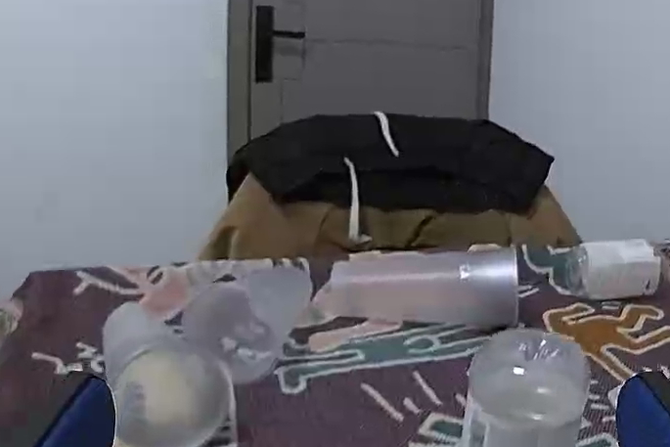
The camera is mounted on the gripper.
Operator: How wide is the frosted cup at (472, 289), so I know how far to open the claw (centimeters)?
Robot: 7 cm
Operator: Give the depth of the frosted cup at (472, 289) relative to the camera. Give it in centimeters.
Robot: 56 cm
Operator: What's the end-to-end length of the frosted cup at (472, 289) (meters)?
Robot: 0.19 m
